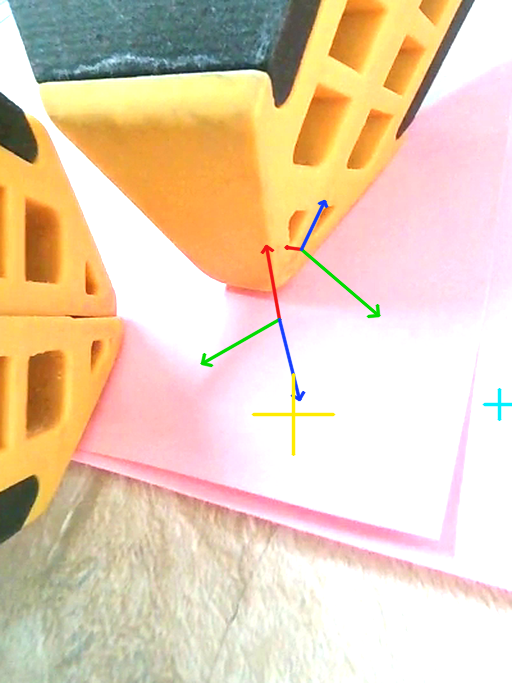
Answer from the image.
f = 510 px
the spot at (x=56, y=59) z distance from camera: 6.1 cm
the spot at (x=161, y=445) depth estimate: 7.4 cm
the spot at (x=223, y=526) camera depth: 6.5 cm
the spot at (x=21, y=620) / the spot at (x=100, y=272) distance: 5.0 cm
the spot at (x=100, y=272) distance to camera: 8.3 cm
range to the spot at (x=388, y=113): 7.8 cm
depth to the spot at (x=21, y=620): 6.7 cm
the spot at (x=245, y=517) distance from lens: 6.5 cm
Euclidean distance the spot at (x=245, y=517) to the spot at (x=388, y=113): 6.4 cm
